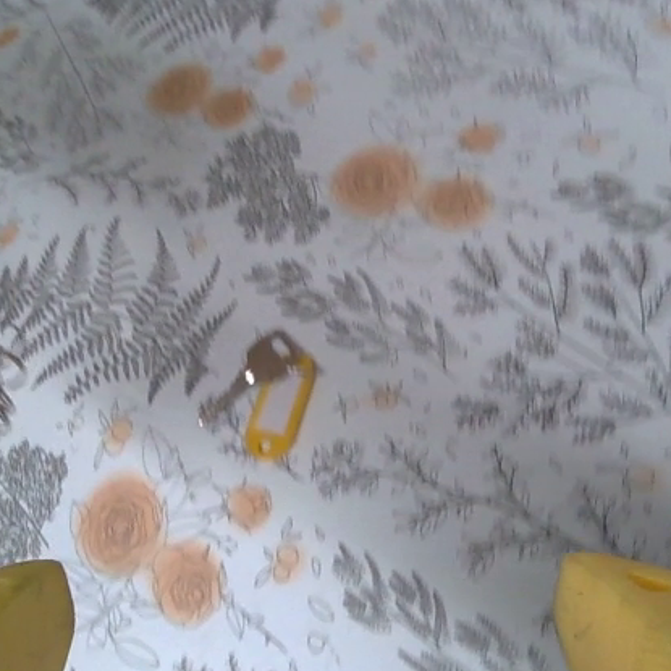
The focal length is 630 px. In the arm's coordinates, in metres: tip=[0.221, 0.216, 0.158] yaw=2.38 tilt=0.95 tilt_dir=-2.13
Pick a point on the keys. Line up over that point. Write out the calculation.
Keys: pixel (265, 375)
Spot straight below the gripper: (425, 635)
Error right in the picture ≈ -0.058 m
Error up in the picture ≈ 0.106 m
Picture right, in the arm's axes = (cos(yaw), sin(yaw)) = (cos(2.38), sin(2.38)) = (-0.724, 0.690)
Picture up, in the arm's axes = (-sin(yaw), cos(yaw)) = (-0.690, -0.724)
Move = error right * picture right + error up * picture up = -0.058 * (-0.724, 0.690) + 0.106 * (-0.690, -0.724) = (-0.031, -0.117) m
Goal = tip + move = (0.221, 0.216) + (-0.031, -0.117) = (0.190, 0.099) m
Length of the move = sqrt((-0.031)^2 + (-0.117)^2) = 0.121 m
Lined up already (within 0.02 m)? 0.121 >= 0.02, so no
